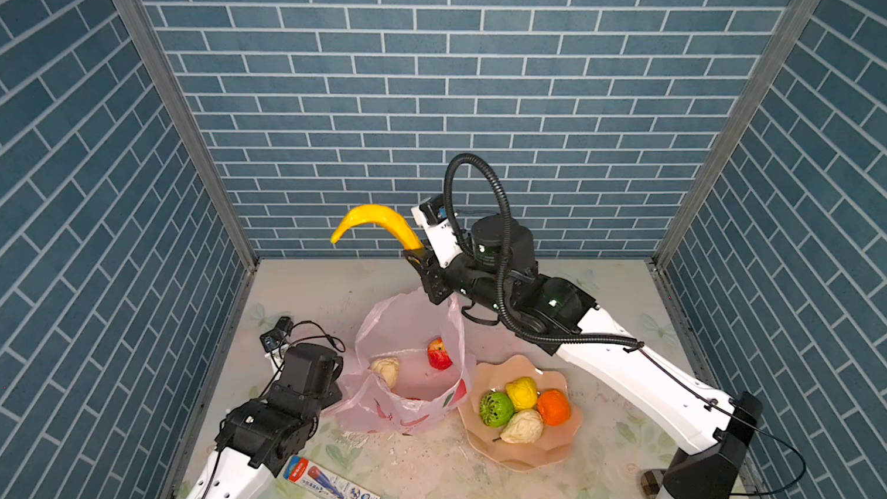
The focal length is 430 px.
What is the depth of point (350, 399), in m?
0.728
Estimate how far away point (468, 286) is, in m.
0.579
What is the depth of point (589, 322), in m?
0.497
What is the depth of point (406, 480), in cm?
85.3
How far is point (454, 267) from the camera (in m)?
0.586
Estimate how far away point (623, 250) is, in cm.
126.4
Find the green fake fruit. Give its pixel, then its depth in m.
(497, 410), 0.869 m
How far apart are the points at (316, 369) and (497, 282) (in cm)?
26.3
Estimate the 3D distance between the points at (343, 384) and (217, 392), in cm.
38.4
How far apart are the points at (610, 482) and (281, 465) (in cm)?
64.5
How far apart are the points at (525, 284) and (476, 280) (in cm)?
7.0
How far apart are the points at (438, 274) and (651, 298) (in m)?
0.817
